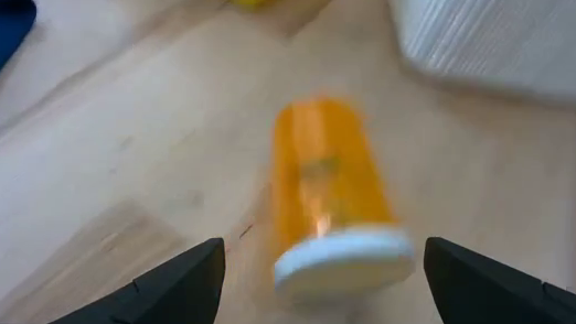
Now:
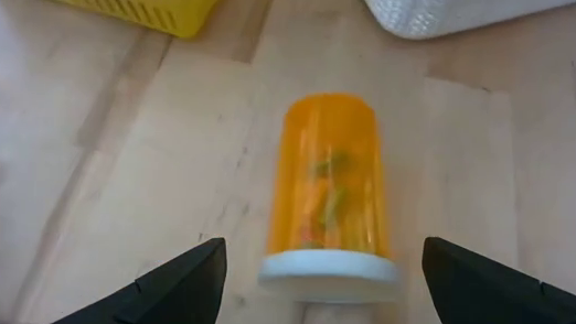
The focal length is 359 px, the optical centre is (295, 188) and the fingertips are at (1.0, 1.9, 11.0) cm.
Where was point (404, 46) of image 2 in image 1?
[417, 79]
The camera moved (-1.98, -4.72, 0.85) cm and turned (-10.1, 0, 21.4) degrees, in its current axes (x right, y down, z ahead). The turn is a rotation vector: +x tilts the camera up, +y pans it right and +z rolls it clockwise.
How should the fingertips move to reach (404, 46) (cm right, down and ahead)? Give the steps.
In image 1: (417, 79)
Lens distortion: small
With the camera's turn undone = (417, 79) rotated by (10.1, 0, -21.4) degrees = (363, -35)
Parallax in y = -35 - 46 = -81 px
Pixels from centre = -35 - 188 = -223 px
Depth = (focal length · move down - pixels from centre · move ahead) / parallax = (359 · (-4.72) - (-223) · 0.85) / (-81) = (-1694.48 - (-189.55)) / (-81) = -1504.93 / (-81) = 18.6 cm
Right of the camera = (x - centre x) · depth / focal length = (404 - 295) · 18.6 / 359 = 5.6 cm
Down from the camera = (y - centre y) · depth / focal length = (46 - 188) · 18.6 / 359 = -7.4 cm
From the fingertips = (right, down, depth) - fingertips = (5.6, -7.4, 18.6) - (1.0, 1.9, 11.0) = (4.6, -9.3, 7.6) cm
Between the fingers? no
